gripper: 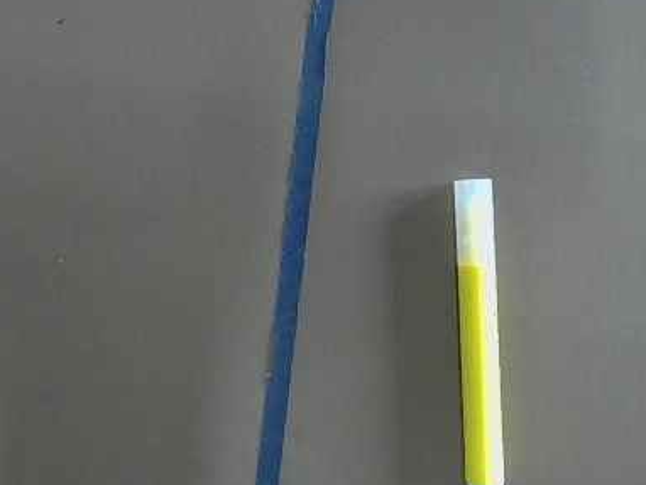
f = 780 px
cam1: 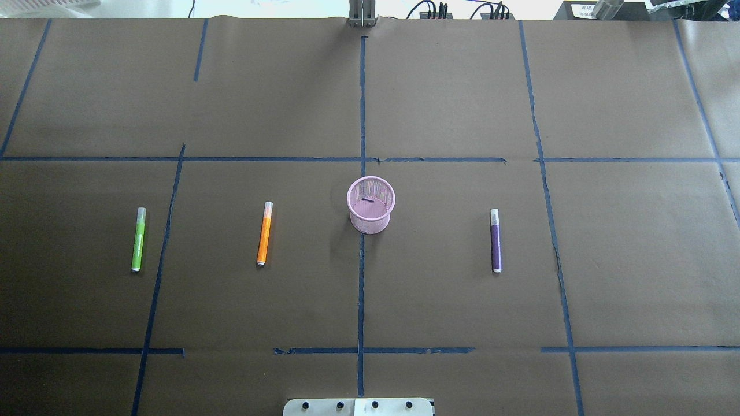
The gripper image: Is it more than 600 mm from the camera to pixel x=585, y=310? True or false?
false
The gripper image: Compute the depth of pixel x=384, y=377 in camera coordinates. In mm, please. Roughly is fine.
~340 mm
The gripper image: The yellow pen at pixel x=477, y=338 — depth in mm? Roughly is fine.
~331 mm
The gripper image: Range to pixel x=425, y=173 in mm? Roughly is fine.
~336 mm
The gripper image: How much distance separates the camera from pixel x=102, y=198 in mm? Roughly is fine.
~336 mm
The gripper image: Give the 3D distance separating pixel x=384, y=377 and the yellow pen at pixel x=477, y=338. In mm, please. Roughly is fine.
~43 mm
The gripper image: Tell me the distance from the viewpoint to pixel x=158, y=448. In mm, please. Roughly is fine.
~340 mm
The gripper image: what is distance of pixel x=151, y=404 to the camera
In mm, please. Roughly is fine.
~340 mm
